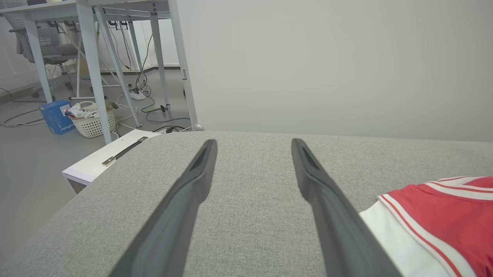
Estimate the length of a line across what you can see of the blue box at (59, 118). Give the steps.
True size: about 20.8 cm
Edge pixels: (53, 102), (64, 132)
Size in the image = sqrt((64 - 53)^2 + (132 - 102)^2) = 32 px
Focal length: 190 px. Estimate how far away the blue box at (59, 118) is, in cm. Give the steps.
Depth = focal length * true size / size in the image = 190 * 20.8 / 32 = 123.5 cm
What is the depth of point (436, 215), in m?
0.205
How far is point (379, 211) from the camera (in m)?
0.231
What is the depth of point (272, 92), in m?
0.615
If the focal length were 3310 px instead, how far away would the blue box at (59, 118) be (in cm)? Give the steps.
Depth = focal length * true size / size in the image = 3310 * 20.8 / 32 = 2151.5 cm
